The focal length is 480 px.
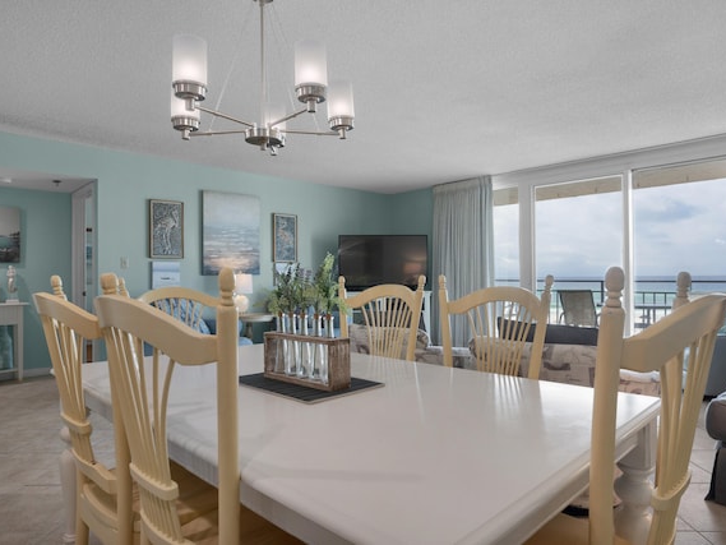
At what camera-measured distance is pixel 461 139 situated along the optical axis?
4551 millimetres

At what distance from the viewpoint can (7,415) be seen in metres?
3.97

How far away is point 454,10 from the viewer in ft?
7.65

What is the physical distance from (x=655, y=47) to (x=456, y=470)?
9.47ft

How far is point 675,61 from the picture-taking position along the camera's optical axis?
9.36 feet

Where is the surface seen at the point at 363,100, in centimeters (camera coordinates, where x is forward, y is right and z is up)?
(352, 0, 127)

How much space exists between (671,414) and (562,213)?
6010mm

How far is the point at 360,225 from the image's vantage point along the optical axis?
731cm

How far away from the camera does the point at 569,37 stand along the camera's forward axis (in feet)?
8.47

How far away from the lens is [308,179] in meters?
6.45

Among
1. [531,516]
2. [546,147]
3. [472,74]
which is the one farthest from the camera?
[546,147]

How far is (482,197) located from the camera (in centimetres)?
630

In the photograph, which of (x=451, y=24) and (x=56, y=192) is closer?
(x=451, y=24)

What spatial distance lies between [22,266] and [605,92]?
6212 mm

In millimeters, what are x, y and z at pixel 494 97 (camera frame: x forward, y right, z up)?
(3453, 956, 1270)

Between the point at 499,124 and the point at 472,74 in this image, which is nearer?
the point at 472,74

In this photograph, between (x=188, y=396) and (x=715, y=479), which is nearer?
(x=188, y=396)

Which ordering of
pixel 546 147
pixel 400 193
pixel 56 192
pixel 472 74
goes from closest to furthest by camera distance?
pixel 472 74 → pixel 546 147 → pixel 56 192 → pixel 400 193

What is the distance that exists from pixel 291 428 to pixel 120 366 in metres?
0.37

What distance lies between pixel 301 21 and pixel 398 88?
103 cm

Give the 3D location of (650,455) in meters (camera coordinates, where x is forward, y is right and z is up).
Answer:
(1.18, 0.72, -0.46)

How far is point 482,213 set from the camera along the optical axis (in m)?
6.29

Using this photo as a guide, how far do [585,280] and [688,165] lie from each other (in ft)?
11.5
